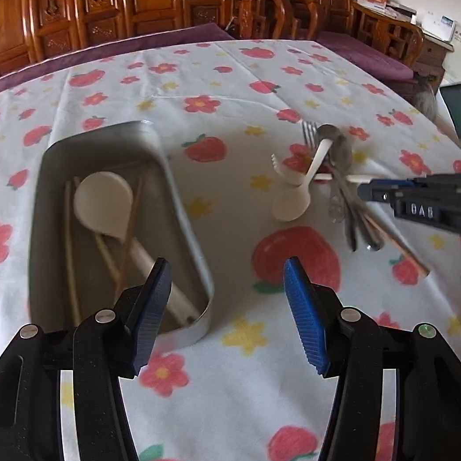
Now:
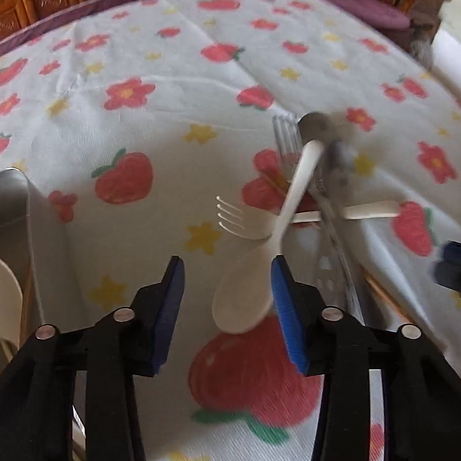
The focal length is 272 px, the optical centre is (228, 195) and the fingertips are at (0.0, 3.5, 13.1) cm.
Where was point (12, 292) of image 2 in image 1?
[124, 199]
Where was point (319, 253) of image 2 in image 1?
[332, 196]
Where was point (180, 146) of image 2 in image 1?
[242, 136]
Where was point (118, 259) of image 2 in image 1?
[205, 189]
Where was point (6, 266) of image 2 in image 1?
[122, 181]
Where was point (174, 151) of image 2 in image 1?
[238, 138]
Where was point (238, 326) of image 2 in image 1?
[288, 218]
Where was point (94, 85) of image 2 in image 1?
[173, 95]
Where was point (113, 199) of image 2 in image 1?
[199, 159]
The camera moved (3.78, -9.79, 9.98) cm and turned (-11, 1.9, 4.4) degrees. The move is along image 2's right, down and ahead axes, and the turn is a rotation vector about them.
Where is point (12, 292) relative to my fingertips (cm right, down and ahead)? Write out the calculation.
In image 1: (124, 199)
Lens distortion: too large to triangulate
Depth ≈ 12.6 cm
Right of the camera ≈ -14.0 cm
Down from the camera ≈ 6.3 cm
From the fingertips = (right, down, depth) - fingertips = (-14.0, 6.3, 12.6) - (0.0, 3.5, 13.1) = (-14.0, 2.8, -0.5) cm
Would closing now pinch that exact spot? no
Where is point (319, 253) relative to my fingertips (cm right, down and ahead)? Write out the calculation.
In image 1: (332, 196)
Lens distortion: small
Without the rotation = (332, 196) rotated by (11, -1.9, -4.4) degrees = (322, 136)
Parallax in y = 136 - 253 = -117 px
Pixels from centre = 136 - 195 = -59 px
Depth = (focal length × move down - pixels from centre × move ahead) / parallax = (272 × (-9.79) - (-59) × 9.98) / (-117) = (-2662.88 - (-588.82)) / (-117) = -2074.06 / (-117) = 17.7 cm
Right of the camera ≈ 6.3 cm
Down from the camera ≈ 4.0 cm
From the fingertips = (right, down, depth) - fingertips = (6.3, 4.0, 17.7) - (0.0, 3.5, 13.1) = (6.3, 0.5, 4.6) cm
Would closing now pinch that exact spot? no
